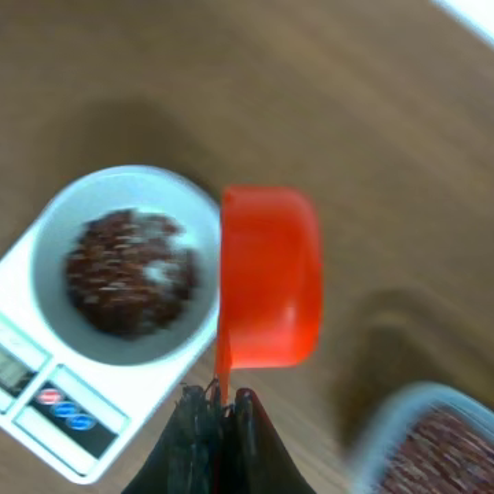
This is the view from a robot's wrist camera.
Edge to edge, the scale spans 15.6 cm.
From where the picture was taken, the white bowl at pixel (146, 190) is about 29.7 cm away.
